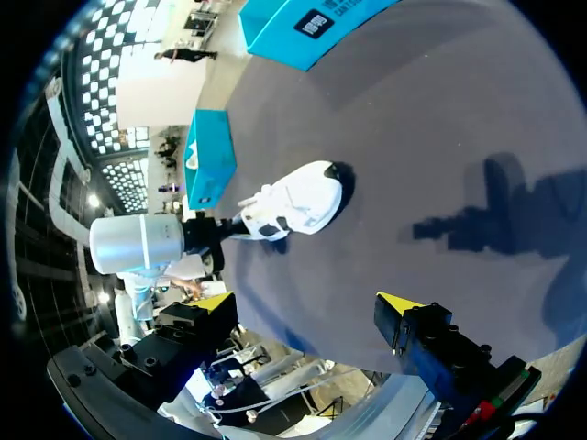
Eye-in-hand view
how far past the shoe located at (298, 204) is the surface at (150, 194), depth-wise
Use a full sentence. The distance from the camera to the surface at (150, 194) exceeds that to the shoe located at (298, 204) by 204.7 inches.
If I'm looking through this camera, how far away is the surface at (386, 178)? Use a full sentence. Looking through the camera, the surface at (386, 178) is about 9.9 inches away.
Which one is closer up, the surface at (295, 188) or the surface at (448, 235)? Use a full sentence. Of the surface at (448, 235) and the surface at (295, 188), the one nearer the lens is the surface at (448, 235).
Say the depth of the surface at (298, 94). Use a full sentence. The z-distance from the camera to the surface at (298, 94) is 13.7 inches.
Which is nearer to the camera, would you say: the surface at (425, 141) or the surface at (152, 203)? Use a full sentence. From the camera's viewpoint, the closer of the surface at (425, 141) and the surface at (152, 203) is the surface at (425, 141).
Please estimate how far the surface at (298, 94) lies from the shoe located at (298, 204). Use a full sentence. From the surface at (298, 94) to the shoe located at (298, 204) it is 10.0 inches.
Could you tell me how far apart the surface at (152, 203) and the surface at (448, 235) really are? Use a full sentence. The 3D distance between the surface at (152, 203) and the surface at (448, 235) comes to 317.9 inches.
